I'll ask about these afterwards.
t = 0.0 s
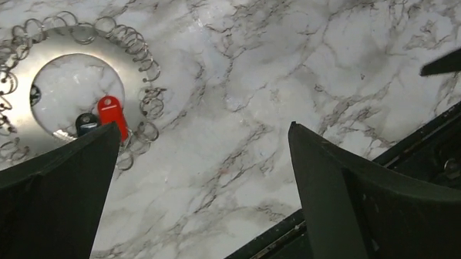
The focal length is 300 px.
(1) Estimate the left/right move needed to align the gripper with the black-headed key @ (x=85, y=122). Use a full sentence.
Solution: In the left-right direction, the black-headed key @ (x=85, y=122) is displaced from the claw by 120 millimetres left.
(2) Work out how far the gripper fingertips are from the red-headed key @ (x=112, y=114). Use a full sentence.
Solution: Measured at the fingertips, my distance to the red-headed key @ (x=112, y=114) is 179 millimetres.
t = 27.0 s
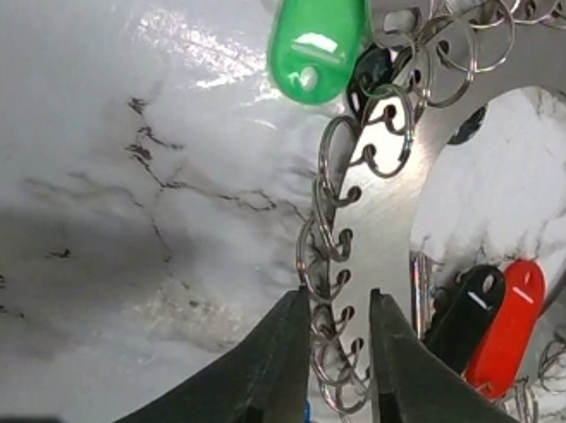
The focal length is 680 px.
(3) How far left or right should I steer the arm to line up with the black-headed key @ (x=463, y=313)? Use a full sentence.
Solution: Measured sideways from the fingers, the position of the black-headed key @ (x=463, y=313) is 36 millimetres right.
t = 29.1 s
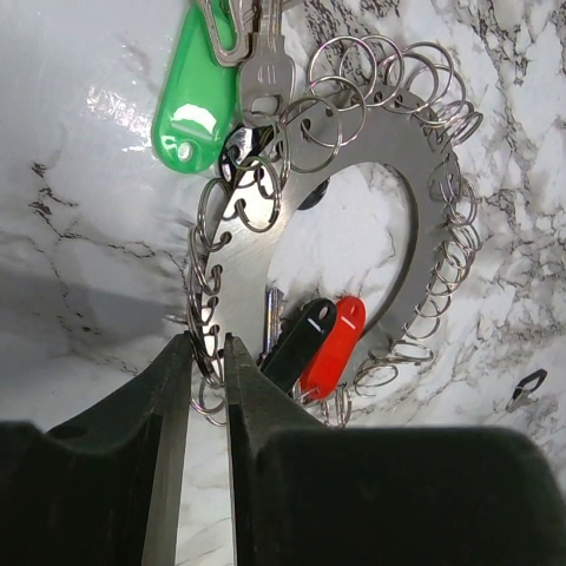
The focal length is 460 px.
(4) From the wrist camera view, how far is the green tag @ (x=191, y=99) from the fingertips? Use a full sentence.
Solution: From the fingertips, the distance to the green tag @ (x=191, y=99) comes to 74 millimetres.
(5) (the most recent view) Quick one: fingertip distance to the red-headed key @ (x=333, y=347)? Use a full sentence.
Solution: The red-headed key @ (x=333, y=347) lies roughly 74 millimetres from the fingertips.
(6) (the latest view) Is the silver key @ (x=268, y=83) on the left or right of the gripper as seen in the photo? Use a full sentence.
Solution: Relative to my fingers, the silver key @ (x=268, y=83) is on my right.
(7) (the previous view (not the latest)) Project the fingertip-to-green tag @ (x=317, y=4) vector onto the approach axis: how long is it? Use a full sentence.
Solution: Along the gripper's pointing direction, the green tag @ (x=317, y=4) lies ahead of the fingertips by 58 millimetres.
